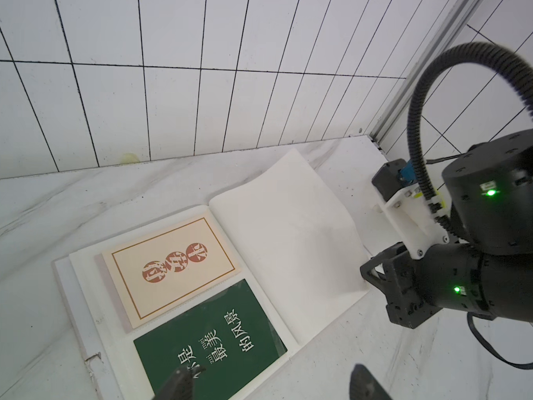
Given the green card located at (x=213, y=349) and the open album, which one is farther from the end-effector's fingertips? The open album
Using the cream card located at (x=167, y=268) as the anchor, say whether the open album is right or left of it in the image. Right
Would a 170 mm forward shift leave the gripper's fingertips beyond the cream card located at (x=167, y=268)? No
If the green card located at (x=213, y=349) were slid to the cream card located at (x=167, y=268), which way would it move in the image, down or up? Up
